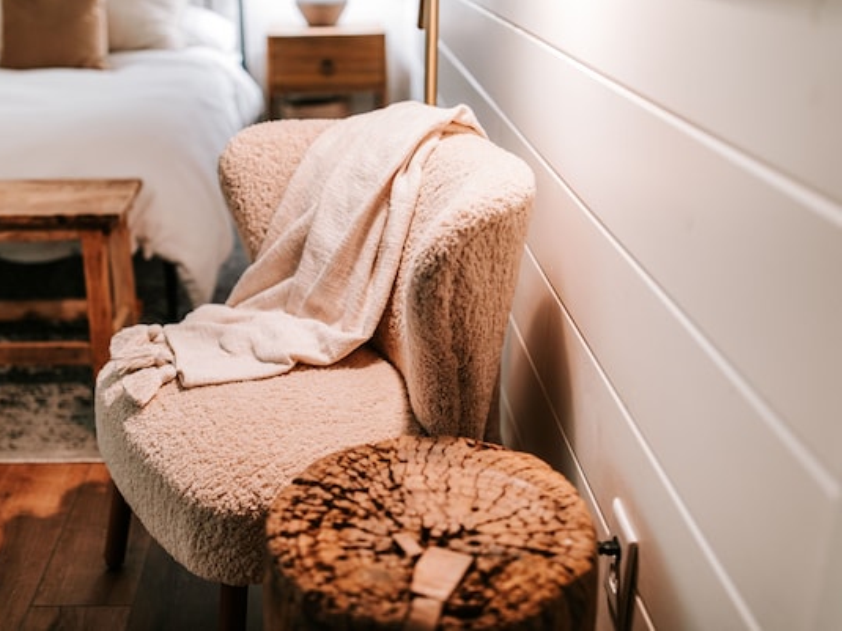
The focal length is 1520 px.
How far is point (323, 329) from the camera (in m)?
2.720
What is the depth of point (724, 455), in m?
1.917
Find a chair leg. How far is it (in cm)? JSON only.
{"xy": [117, 529], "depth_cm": 293.3}
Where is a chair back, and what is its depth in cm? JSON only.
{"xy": [432, 268], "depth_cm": 230.8}
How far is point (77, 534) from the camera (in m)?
3.093
